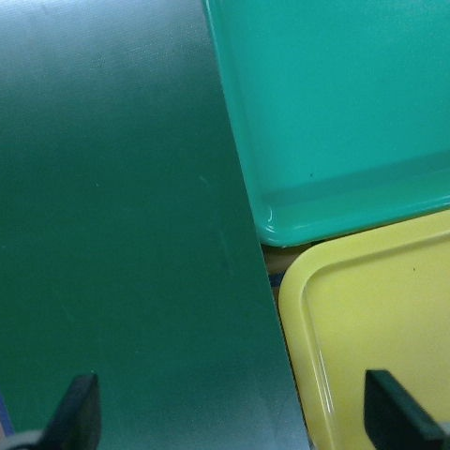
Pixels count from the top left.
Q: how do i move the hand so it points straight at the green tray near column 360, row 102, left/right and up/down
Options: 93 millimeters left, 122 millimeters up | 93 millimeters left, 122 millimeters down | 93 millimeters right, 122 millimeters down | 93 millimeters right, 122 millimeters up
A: 93 millimeters right, 122 millimeters up
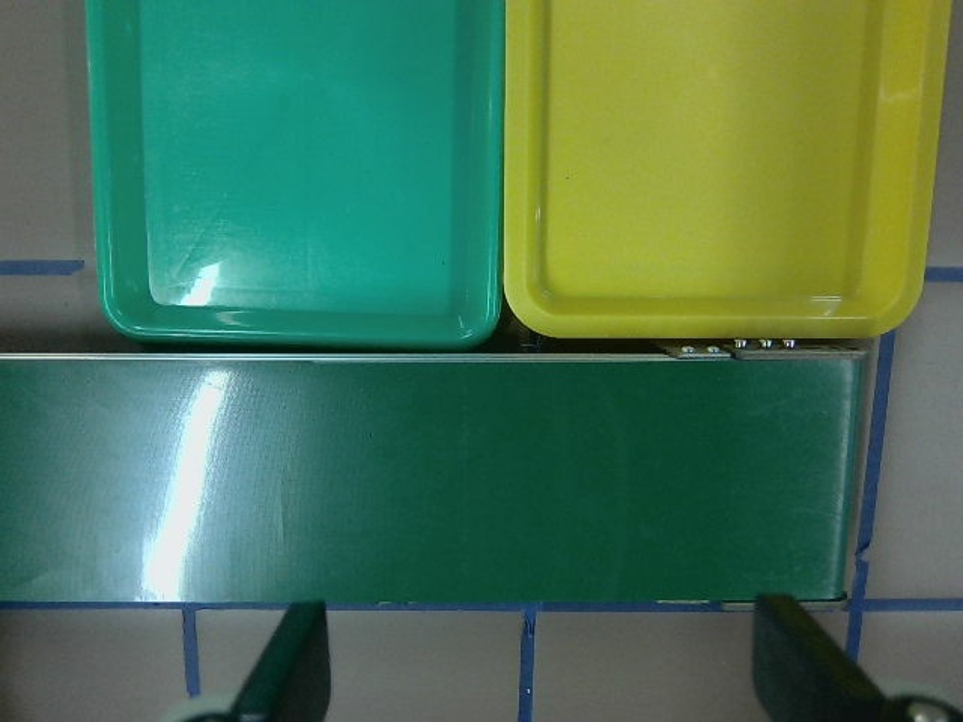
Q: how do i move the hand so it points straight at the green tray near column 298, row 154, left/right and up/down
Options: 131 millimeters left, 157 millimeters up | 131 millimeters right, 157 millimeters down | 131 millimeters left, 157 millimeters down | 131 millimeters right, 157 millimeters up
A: 131 millimeters left, 157 millimeters up
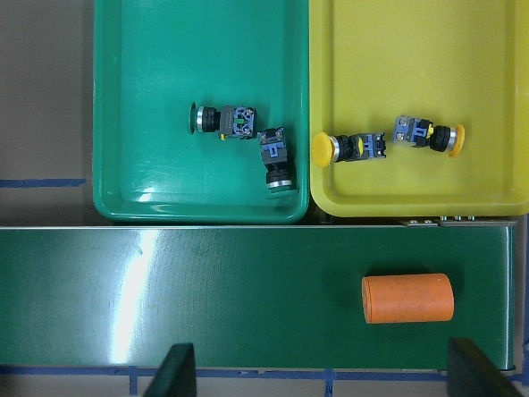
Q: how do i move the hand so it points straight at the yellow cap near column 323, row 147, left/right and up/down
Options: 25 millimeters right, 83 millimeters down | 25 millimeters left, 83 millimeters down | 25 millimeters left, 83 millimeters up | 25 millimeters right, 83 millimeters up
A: 25 millimeters right, 83 millimeters up
